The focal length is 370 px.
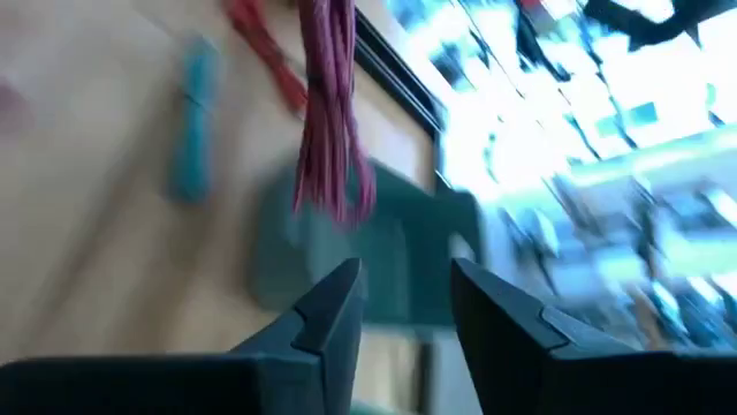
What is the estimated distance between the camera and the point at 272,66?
0.426 metres

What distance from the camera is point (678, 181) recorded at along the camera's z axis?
2.973 meters

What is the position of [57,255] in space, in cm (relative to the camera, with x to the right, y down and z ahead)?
(-21.0, 3.1, 24.2)

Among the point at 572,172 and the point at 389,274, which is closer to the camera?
the point at 389,274

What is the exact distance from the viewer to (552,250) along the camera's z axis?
3.401m

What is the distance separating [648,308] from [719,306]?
465mm

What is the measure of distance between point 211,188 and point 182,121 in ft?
0.211

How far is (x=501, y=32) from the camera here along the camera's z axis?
9.241 feet

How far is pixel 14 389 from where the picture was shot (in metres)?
0.035

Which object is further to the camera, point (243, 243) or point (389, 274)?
point (389, 274)

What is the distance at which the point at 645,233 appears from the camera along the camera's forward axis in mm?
3054

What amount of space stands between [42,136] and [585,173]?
3739 millimetres

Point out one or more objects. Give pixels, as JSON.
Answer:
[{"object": "hanging magenta cable", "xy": [328, 115]}]

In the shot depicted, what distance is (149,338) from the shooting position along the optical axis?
271 mm

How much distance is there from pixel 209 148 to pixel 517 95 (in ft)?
10.901

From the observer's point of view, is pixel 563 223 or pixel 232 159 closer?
pixel 232 159

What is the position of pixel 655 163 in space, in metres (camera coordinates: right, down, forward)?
(2.309, -0.368, 3.046)

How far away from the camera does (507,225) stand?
3.132 metres
